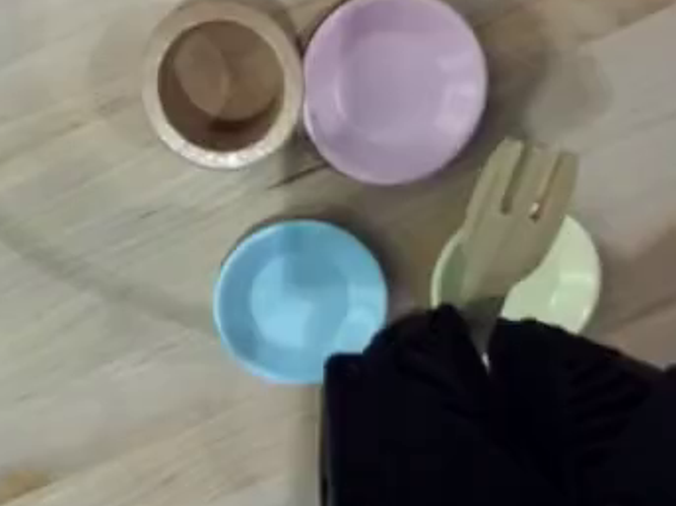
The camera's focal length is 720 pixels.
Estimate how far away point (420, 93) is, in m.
0.304
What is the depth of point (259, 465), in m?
0.362
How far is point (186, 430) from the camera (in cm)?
35.2
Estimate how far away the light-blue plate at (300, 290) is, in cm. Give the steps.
Physical span ≈ 7.8 cm
Opposite edges: (237, 359), (357, 240)
Span in the image = √((357 − 237)² + (359 − 240)²) = 169 px
Distance from the camera = focal length × physical span / span in the image = 720 × 7.8 / 169 = 33.2 cm
